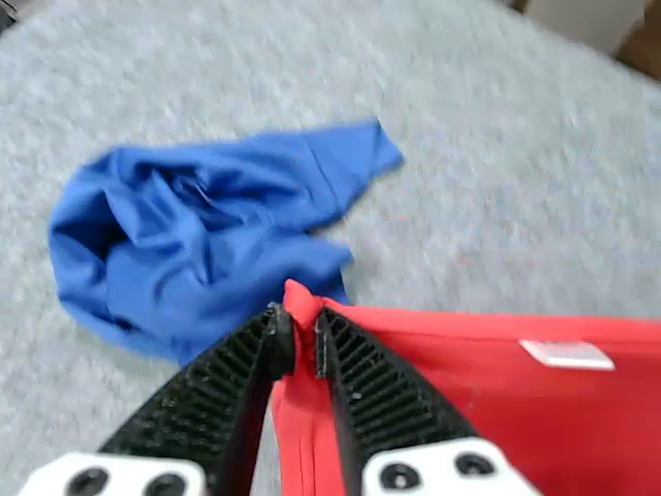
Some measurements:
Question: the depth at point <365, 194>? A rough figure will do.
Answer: 37 centimetres

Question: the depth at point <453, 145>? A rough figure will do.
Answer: 39 centimetres

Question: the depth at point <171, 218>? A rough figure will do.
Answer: 32 centimetres

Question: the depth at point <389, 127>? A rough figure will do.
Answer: 40 centimetres

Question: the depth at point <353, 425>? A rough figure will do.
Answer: 9 centimetres

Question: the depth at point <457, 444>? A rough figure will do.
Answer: 8 centimetres

